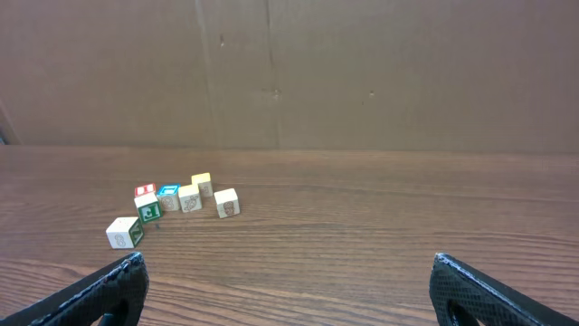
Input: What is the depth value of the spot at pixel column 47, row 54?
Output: Approximately 0.689 meters.
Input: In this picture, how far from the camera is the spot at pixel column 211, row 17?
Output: It's about 0.568 meters away.
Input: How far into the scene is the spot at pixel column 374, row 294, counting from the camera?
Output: The spot at pixel column 374, row 294 sits about 0.301 meters away.
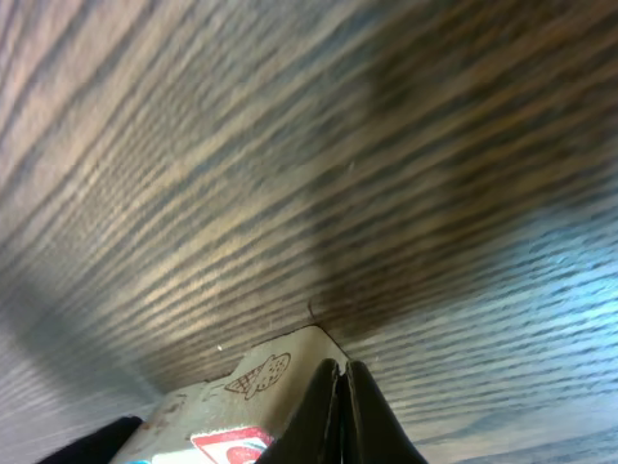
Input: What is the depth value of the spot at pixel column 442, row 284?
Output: Approximately 0.087 meters.
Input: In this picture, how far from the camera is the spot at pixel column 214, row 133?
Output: It's about 0.091 meters away.
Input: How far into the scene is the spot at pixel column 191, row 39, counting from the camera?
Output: The spot at pixel column 191, row 39 sits about 0.082 meters away.
